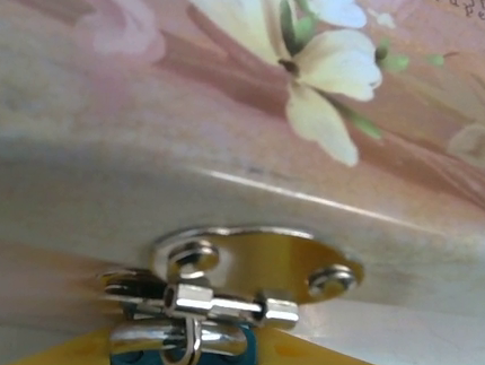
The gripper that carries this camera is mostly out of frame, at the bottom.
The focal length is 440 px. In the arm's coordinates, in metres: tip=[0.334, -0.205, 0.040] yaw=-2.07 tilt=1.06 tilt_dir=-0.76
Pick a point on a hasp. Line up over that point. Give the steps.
Hasp: at (249, 264)
Spot straight below the gripper: (187, 352)
Gap right in the image ≈ -0.011 m (as if seen from straight overhead; perspective puts the point's pixel right of the landing spot)
Gap up in the image ≈ 0.003 m
Image right, in the arm's axes = (cos(yaw), sin(yaw)) = (cos(-2.07), sin(-2.07)) = (-0.479, -0.878)
Image up, in the arm's axes = (-sin(yaw), cos(yaw)) = (0.878, -0.479)
Move = gap right × image right + gap up × image up = -0.011 × (-0.479, -0.878) + 0.003 × (0.878, -0.479) = (0.008, 0.008) m
Target = tip + move = (0.334, -0.205) + (0.008, 0.008) = (0.342, -0.197) m
Distance to move = √(0.008² + 0.008²) = 0.011 m
Lined up before moving (within 0.02 m)? 0.011 < 0.02, so yes
